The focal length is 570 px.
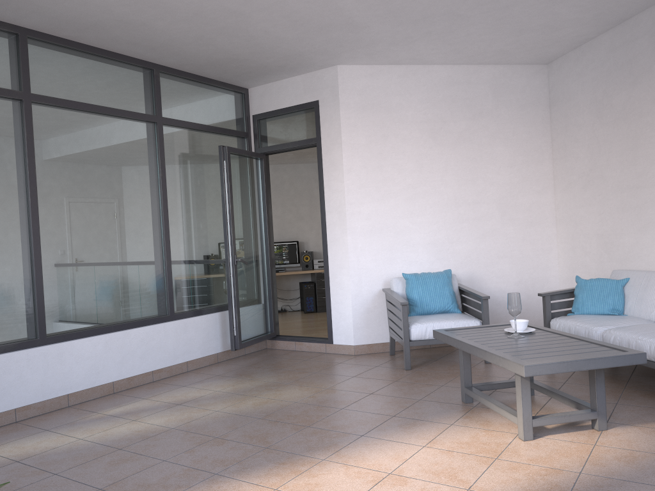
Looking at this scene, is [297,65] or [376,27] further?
[297,65]

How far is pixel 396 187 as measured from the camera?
5.75 meters

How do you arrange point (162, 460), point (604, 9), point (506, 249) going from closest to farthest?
1. point (162, 460)
2. point (604, 9)
3. point (506, 249)

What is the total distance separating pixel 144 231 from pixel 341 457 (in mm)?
2974

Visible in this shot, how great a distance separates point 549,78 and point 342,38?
2.51 metres

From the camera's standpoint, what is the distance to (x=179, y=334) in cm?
531

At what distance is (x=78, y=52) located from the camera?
465 cm

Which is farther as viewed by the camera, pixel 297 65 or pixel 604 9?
pixel 297 65

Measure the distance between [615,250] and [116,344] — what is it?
449 centimetres

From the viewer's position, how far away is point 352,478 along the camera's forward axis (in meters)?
2.77

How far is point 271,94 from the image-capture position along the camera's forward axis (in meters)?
6.13

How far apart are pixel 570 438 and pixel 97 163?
4042mm

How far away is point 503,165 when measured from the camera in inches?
235

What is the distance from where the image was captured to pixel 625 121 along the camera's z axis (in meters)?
4.96

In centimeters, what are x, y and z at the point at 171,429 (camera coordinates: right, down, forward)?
(-101, 120, 369)

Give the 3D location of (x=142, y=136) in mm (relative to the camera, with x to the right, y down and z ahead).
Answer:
(-1673, -988, 5141)

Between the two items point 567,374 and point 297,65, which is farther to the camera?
point 297,65

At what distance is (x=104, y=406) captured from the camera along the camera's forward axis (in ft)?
14.2

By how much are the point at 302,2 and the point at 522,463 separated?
3.33 metres

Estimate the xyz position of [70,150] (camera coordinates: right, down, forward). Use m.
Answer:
(-2.07, -0.76, 4.55)

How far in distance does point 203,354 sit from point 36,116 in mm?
2588

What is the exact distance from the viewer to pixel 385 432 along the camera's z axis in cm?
339

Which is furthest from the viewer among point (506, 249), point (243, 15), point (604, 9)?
point (506, 249)
